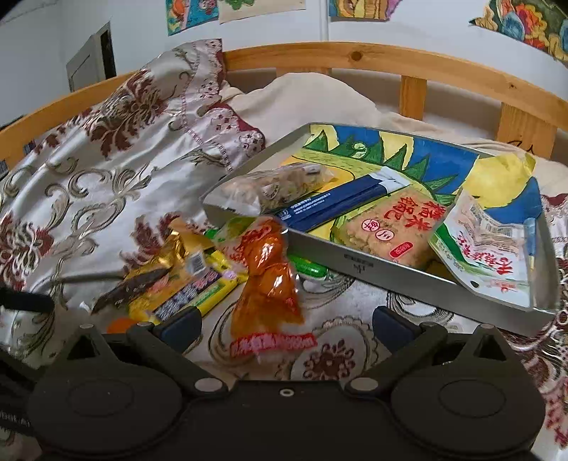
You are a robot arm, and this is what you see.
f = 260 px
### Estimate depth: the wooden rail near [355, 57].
Around 15.0 inches.

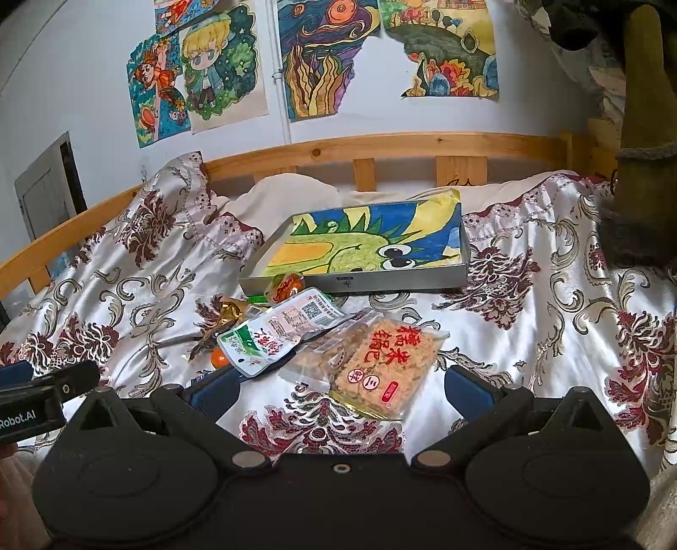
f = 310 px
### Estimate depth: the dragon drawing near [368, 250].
Around 21.3 inches.

